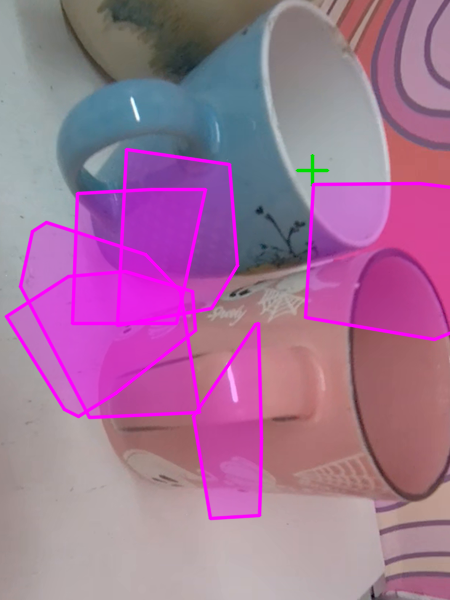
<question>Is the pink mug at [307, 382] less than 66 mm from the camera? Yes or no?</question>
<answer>No.</answer>
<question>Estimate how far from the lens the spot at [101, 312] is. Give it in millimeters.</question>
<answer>226</answer>
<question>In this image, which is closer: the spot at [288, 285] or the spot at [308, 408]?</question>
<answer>spot at [308, 408]</answer>
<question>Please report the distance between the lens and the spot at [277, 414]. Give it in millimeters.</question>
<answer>126</answer>
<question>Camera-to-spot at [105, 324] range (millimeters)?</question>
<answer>226</answer>
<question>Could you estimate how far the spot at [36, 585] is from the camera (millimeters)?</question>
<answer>170</answer>
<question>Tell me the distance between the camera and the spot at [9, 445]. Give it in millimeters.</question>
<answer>178</answer>
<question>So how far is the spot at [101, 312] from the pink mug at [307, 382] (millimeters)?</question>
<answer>118</answer>
